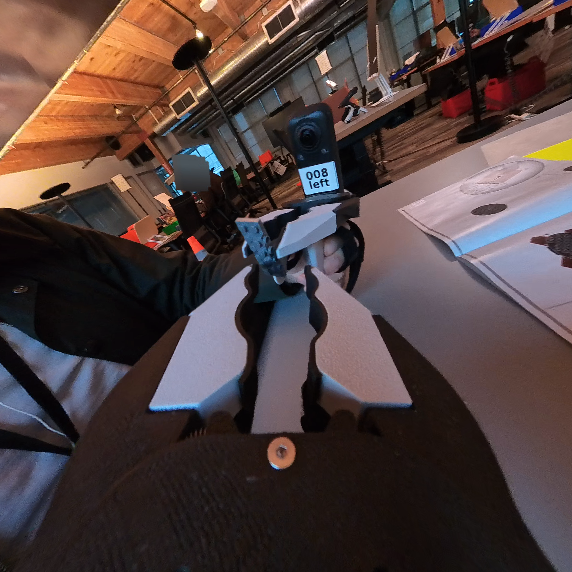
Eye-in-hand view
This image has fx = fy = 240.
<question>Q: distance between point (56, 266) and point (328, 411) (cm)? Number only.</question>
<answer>39.9</answer>
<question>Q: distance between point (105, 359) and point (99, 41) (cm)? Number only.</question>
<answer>536.5</answer>
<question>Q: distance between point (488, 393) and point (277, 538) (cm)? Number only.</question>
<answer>17.6</answer>
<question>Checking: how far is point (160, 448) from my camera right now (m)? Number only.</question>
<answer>0.055</answer>
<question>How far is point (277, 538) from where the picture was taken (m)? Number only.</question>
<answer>0.040</answer>
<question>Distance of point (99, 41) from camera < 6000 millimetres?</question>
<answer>yes</answer>
